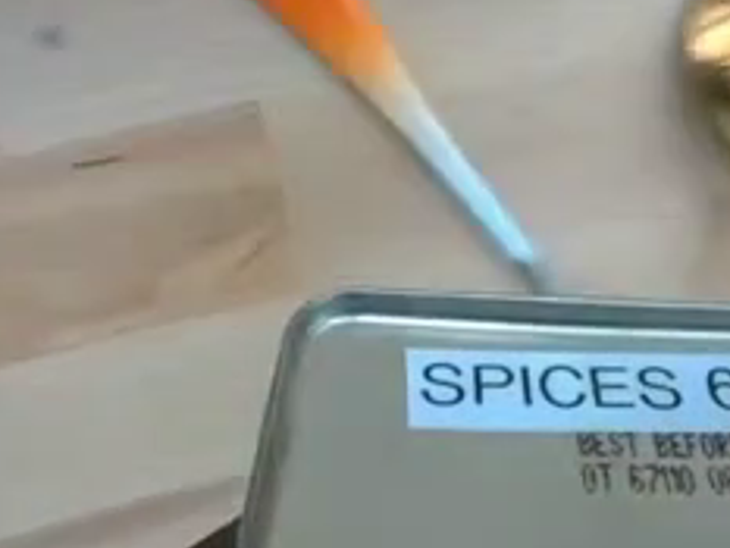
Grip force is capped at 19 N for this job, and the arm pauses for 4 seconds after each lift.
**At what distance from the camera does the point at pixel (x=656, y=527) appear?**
71 mm.

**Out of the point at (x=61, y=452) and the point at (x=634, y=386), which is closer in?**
The point at (x=634, y=386).

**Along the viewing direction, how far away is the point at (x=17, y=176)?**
203 mm.

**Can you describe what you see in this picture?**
I see part of a metal tin with a white label on a light wooden surface, a blurry tapered object that fades from orange to pale blue-white, and a shiny gold-coloured item at the right edge.

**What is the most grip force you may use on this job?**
I may use at most 19 N of grip force.

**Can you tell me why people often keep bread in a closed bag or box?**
Keeping bread closed up slows it from drying out and going stale.

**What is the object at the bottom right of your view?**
It is a grey metal tin with a printed label that starts with the word SPICES.

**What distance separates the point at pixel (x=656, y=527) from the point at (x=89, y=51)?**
154 mm.

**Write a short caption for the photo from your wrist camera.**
A labelled metal tin and an orange-and-white tapered object on a wooden surface.

